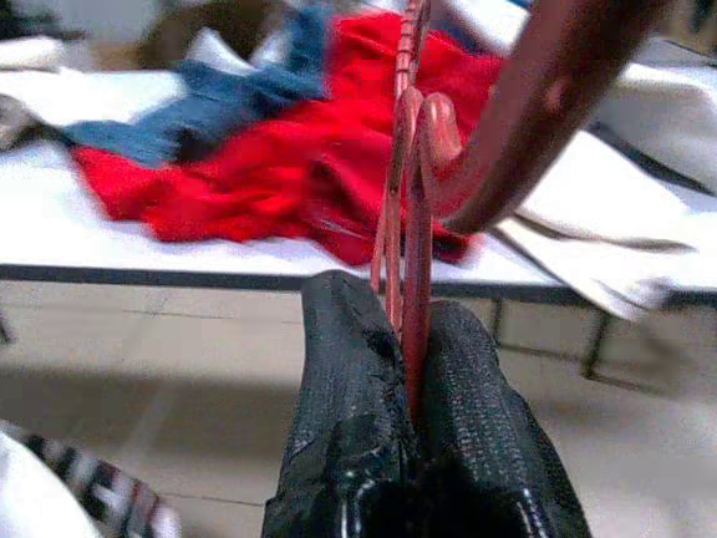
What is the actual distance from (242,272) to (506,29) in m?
0.300

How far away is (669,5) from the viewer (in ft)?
0.139

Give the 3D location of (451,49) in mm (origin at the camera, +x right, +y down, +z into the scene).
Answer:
(82, -195, 449)

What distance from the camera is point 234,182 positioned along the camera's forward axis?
1.229ft

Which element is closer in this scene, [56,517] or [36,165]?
[56,517]

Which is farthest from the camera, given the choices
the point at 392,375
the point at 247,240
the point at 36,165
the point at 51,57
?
the point at 51,57

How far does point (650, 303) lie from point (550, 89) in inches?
12.25

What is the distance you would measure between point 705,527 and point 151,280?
98.1cm

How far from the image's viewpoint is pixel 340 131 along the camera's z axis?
385 mm

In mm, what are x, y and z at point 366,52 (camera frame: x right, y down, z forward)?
(8, -195, 459)

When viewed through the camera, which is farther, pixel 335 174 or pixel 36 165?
pixel 36 165

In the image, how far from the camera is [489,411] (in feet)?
0.204

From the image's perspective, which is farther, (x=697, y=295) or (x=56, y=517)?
(x=56, y=517)

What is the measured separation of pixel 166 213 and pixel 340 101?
177mm

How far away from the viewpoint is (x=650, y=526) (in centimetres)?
85.1

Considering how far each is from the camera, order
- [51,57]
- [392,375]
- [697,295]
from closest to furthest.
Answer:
[392,375] → [697,295] → [51,57]

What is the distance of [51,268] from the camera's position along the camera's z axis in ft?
1.167

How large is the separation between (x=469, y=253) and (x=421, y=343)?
27.0 centimetres

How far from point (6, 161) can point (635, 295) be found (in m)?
0.594

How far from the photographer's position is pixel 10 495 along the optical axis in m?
0.367

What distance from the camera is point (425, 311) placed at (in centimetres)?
7.6

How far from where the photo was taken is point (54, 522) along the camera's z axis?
0.378 m

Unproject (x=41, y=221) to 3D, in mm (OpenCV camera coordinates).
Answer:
(-258, -39, 413)
